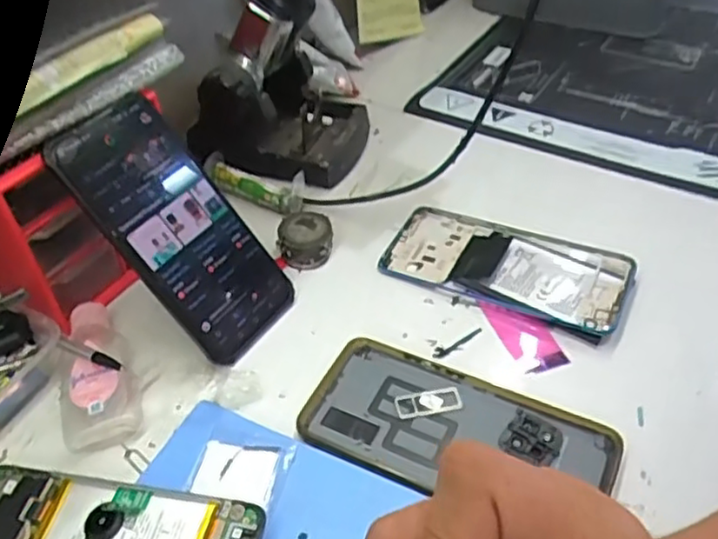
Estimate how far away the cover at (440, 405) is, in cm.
37.3
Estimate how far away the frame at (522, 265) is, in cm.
46.8
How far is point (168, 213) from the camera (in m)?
0.42
